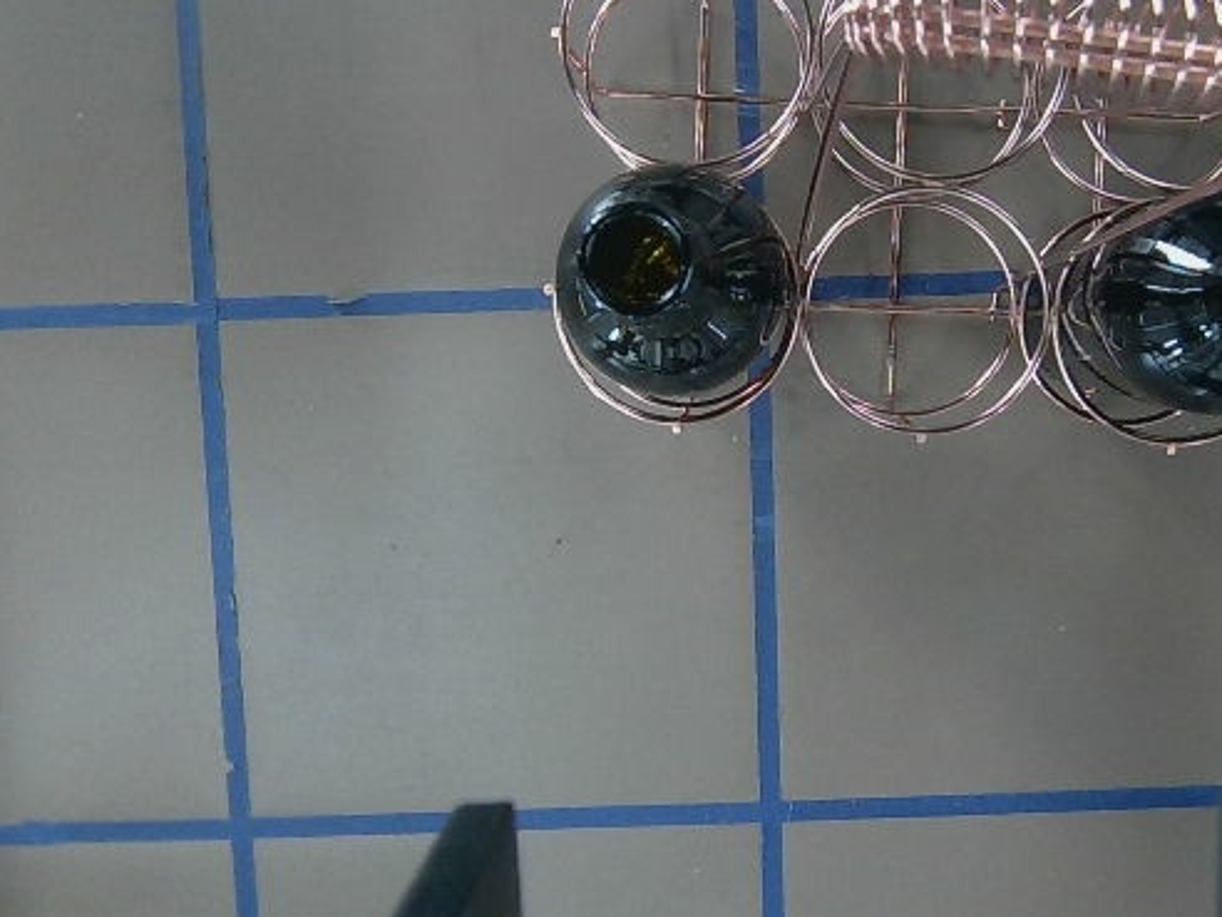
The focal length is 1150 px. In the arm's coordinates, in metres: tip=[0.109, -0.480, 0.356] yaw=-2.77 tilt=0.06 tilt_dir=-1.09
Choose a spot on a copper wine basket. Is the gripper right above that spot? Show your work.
Copper wine basket: at (1118, 36)
Spot straight below the gripper: (811, 500)
Gap right in the image ≈ 0.045 m
Gap up in the image ≈ 0.116 m
Image right, in the arm's axes = (cos(yaw), sin(yaw)) = (cos(-2.77), sin(-2.77)) = (-0.932, -0.363)
Image up, in the arm's axes = (-sin(yaw), cos(yaw)) = (0.363, -0.932)
Move = gap right · image right + gap up · image up = 0.045 · (-0.932, -0.363) + 0.116 · (0.363, -0.932) = (0.000, -0.124) m
Target = tip + move = (0.109, -0.480) + (0.000, -0.124) = (0.109, -0.604) m
Length of the move = √(0.000² + (-0.124)²) = 0.124 m
Lined up (within 0.02 m)? 0.124 ≥ 0.02, so no
